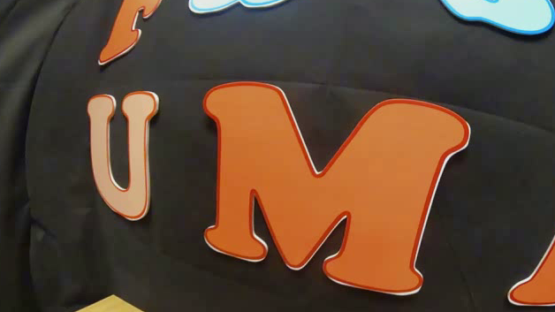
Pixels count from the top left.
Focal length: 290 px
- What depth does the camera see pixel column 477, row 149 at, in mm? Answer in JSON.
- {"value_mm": 267}
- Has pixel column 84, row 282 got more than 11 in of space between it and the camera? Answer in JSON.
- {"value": true}
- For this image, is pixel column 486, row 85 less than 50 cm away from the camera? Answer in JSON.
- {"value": true}
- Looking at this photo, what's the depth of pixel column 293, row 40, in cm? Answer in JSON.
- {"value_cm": 34.2}
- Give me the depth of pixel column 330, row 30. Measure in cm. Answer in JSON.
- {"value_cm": 32.3}
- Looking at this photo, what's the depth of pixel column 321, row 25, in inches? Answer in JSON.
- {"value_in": 12.9}
